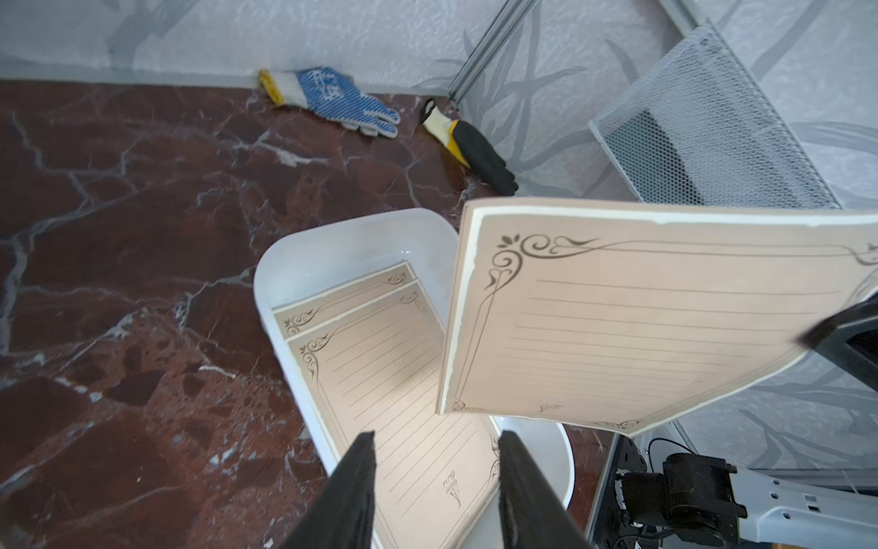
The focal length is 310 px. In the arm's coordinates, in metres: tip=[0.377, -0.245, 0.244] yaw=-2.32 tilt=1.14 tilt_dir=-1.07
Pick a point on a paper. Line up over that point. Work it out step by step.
Paper: pixel (623, 311)
Where the gripper would land: (280, 471)
Gap right in the picture ≈ 0.084 m
Gap up in the picture ≈ 0.054 m
Picture right, in the arm's axes = (cos(yaw), sin(yaw)) = (cos(-2.32), sin(-2.32)) = (-0.681, -0.732)
Picture up, in the arm's axes = (-sin(yaw), cos(yaw)) = (0.732, -0.681)
Move = gap right × picture right + gap up × picture up = 0.084 × (-0.681, -0.732) + 0.054 × (0.732, -0.681) = (-0.018, -0.098) m
Target = tip + move = (0.377, -0.245) + (-0.018, -0.098) = (0.359, -0.343) m
Distance to move = √((-0.018)² + (-0.098)²) = 0.100 m
Lined up before the move (within 0.02 m)? 0.100 ≥ 0.02, so no
